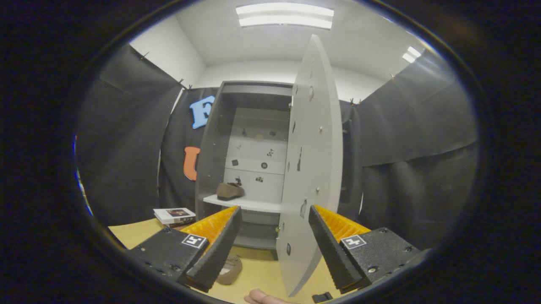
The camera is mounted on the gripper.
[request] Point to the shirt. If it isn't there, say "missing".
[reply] missing
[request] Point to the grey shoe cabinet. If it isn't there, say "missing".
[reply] (215, 139)
